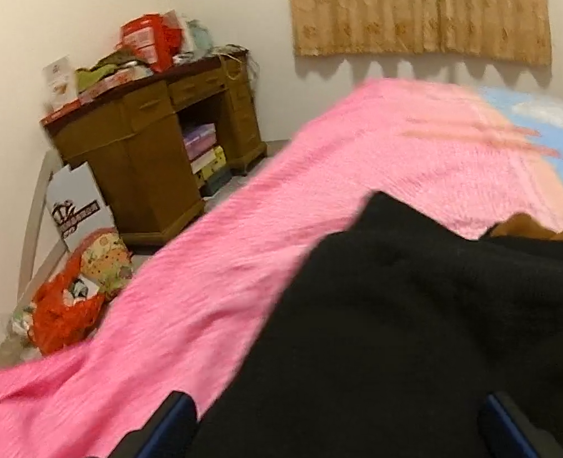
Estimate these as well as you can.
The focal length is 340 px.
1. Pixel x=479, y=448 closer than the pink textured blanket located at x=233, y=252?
yes
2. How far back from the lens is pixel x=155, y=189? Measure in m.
approx. 1.39 m
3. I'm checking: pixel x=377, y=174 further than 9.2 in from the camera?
yes
